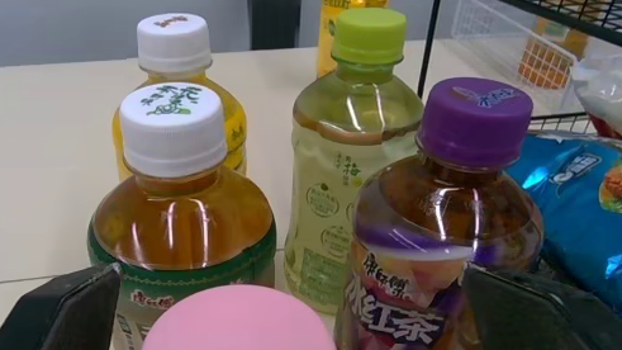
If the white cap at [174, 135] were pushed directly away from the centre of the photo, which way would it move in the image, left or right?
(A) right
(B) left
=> B
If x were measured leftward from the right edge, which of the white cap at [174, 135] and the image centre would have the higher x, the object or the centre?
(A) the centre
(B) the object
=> B
